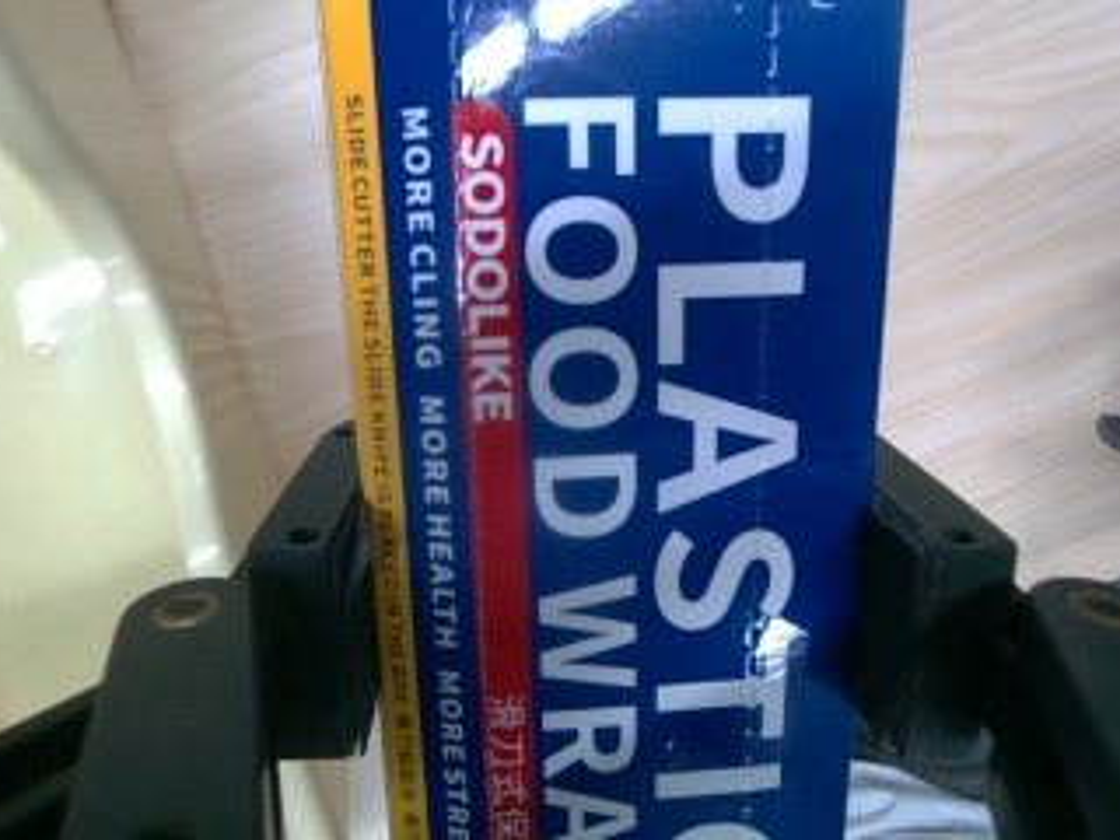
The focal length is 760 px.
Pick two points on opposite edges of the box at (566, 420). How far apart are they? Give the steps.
Actual size ≈ 5.3 cm
Edge pixels: (358, 420), (873, 420)
Size in the image = 873 − 358 = 515 px
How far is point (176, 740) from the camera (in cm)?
5.3
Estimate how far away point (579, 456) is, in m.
0.08
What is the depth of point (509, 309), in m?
0.07
